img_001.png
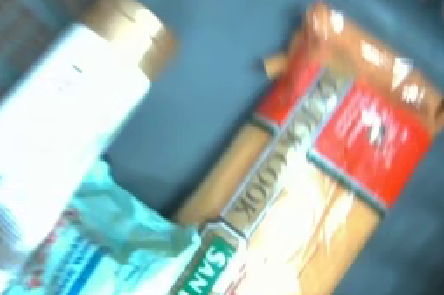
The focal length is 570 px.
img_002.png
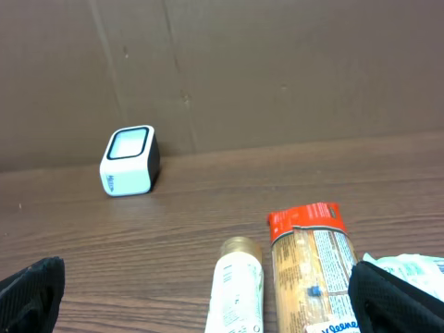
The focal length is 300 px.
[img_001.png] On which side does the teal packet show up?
left
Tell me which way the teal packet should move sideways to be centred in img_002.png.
left
